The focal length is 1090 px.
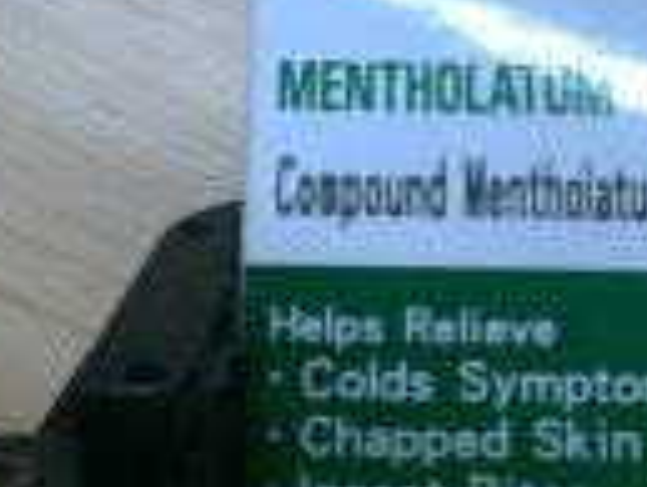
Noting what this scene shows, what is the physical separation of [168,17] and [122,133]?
0.67 inches

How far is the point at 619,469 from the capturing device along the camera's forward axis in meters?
0.079

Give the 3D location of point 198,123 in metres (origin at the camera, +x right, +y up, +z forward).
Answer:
(-0.016, 0.016, 0.147)

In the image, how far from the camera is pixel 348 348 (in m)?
0.082

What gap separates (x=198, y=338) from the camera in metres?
0.077

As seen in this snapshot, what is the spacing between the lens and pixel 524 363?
81mm

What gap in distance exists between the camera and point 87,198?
5.74 inches

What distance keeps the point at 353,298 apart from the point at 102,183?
72 millimetres

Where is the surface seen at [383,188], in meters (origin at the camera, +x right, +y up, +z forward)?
(0.005, 0.004, 0.083)

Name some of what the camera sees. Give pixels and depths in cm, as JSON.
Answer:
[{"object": "small Mentholatum ointment carton", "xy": [559, 374], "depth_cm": 8.0}]

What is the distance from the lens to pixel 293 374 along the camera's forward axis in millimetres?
82

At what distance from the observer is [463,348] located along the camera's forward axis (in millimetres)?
81

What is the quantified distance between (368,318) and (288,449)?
0.44 inches

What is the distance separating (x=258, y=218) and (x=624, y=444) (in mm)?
32

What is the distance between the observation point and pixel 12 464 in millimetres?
72
